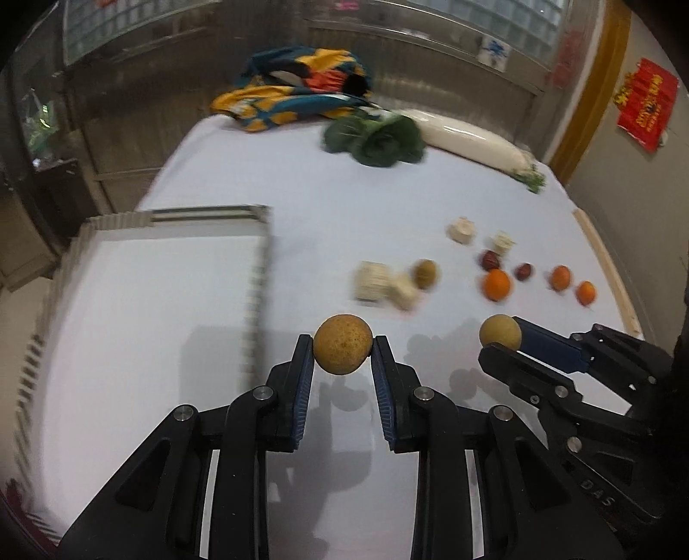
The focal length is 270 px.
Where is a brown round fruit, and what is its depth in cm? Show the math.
Pixel: (343, 341)
Endpoints: (342, 314), (342, 374)
Span in pixels = 374 - 314 = 60 px
True span ≈ 2.6 cm
Depth = focal length * true span / span in pixels = 270 * 2.6 / 60 = 11.7 cm
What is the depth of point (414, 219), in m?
0.29
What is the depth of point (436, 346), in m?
0.20
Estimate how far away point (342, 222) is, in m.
0.27
